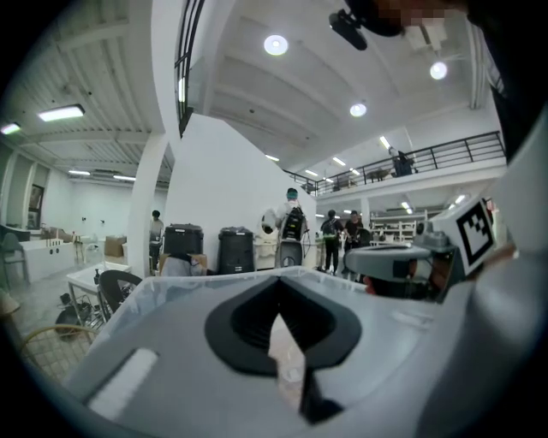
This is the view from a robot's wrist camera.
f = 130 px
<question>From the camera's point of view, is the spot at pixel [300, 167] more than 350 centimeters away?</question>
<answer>Yes</answer>
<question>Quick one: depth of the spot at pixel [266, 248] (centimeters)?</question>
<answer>Roughly 266.4 centimeters.</answer>
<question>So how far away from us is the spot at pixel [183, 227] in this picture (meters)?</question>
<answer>I'd estimate 1.652 meters.</answer>
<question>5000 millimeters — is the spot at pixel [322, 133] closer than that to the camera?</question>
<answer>No</answer>
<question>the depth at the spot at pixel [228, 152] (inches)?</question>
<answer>Maybe 106.4 inches.</answer>
